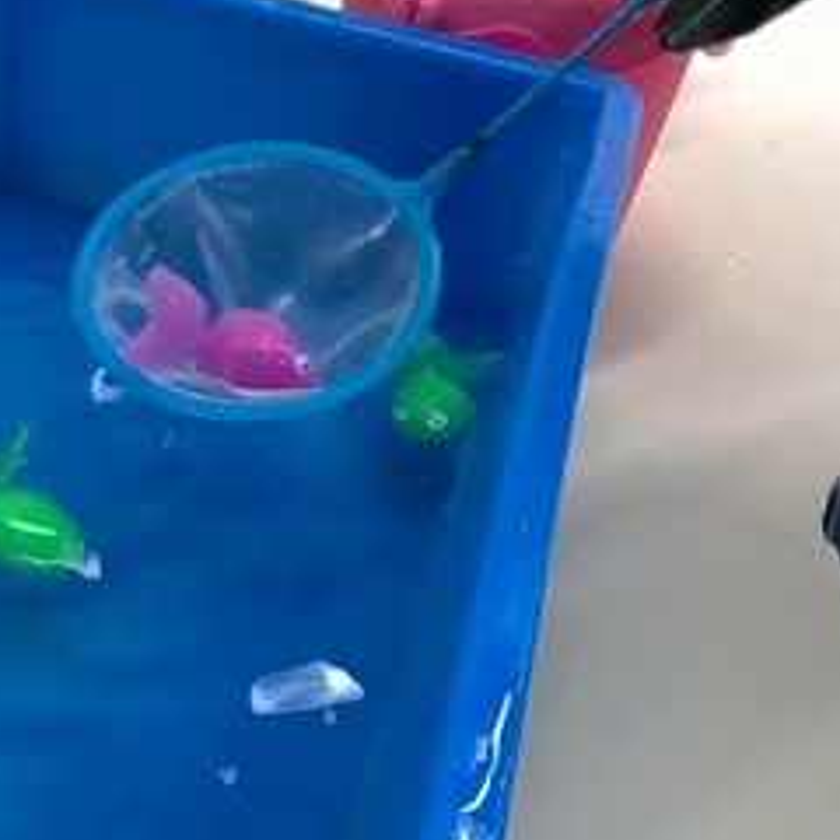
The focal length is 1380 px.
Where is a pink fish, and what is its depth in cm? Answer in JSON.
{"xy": [250, 351], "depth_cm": 28.0}
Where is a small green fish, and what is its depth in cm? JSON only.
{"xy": [435, 404], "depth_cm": 31.3}
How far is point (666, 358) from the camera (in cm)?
38.8
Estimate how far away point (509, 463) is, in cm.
22.3
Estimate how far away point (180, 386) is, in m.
0.272
